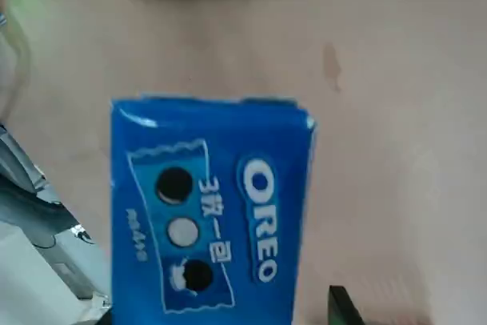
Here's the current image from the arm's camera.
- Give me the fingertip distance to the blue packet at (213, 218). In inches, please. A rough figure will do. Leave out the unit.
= 3
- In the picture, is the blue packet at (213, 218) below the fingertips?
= no
